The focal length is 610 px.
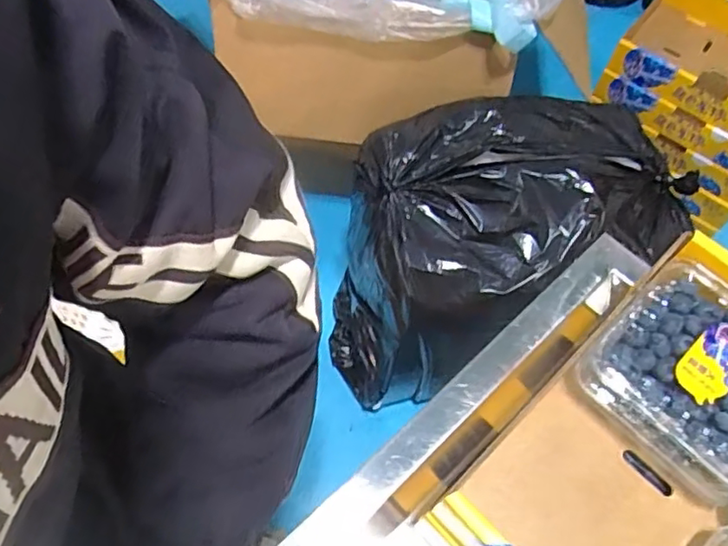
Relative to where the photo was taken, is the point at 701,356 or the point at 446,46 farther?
the point at 446,46

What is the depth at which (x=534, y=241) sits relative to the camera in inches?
36.81

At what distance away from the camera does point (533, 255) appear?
93.4cm

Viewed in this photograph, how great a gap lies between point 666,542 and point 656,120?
1.181m

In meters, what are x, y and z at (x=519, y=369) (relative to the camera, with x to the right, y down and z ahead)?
(0.141, 0.088, 0.557)

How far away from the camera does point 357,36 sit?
1087 millimetres

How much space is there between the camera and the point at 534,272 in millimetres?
928

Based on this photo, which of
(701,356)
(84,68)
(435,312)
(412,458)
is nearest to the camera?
(84,68)

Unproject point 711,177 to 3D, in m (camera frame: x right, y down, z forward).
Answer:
(0.779, -0.215, 1.380)

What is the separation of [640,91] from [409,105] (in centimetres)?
51.9

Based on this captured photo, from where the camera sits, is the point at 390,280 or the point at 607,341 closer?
the point at 607,341

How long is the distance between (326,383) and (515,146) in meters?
0.697

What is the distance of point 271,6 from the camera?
1.098m

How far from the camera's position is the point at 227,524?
0.321 meters

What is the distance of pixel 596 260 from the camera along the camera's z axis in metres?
0.586

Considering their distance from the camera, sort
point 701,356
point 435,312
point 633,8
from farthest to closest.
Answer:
1. point 633,8
2. point 435,312
3. point 701,356

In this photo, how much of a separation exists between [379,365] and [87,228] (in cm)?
99.7

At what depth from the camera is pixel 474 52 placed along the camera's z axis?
3.650ft

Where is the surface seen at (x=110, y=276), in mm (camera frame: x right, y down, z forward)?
(-96, 1, 233)

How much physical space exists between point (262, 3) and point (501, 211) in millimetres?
577

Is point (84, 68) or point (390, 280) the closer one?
point (84, 68)

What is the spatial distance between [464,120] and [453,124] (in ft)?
0.063

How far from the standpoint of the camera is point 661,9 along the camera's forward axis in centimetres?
137.4
